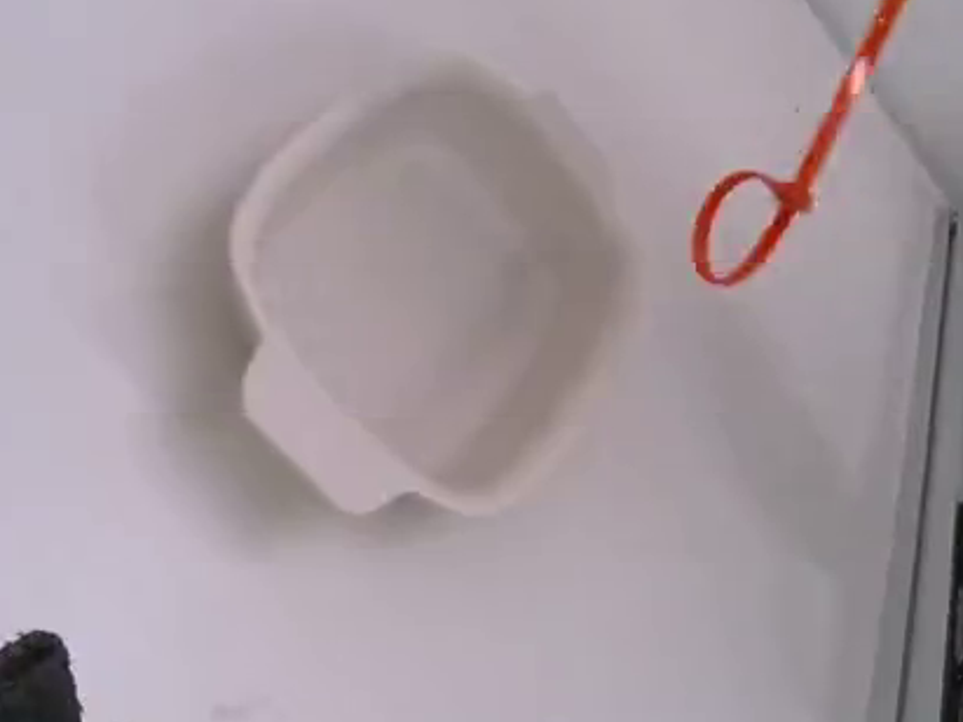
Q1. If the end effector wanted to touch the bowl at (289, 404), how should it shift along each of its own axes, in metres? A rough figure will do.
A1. left: 0.07 m / down: 0.06 m / forward: 0.17 m

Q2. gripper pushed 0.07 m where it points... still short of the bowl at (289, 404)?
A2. yes

